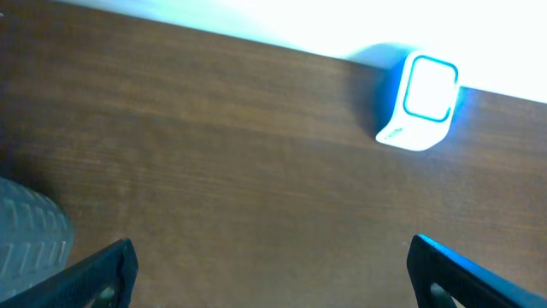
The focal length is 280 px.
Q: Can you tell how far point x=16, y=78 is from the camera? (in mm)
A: 361 millimetres.
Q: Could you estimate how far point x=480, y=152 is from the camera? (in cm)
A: 46.8 centimetres.
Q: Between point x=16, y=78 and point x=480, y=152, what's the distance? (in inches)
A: 27.7 inches.
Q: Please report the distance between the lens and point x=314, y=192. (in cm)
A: 39.4 centimetres.
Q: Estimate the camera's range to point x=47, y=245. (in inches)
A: 10.4 inches.
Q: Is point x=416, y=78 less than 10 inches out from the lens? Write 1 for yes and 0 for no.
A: 0
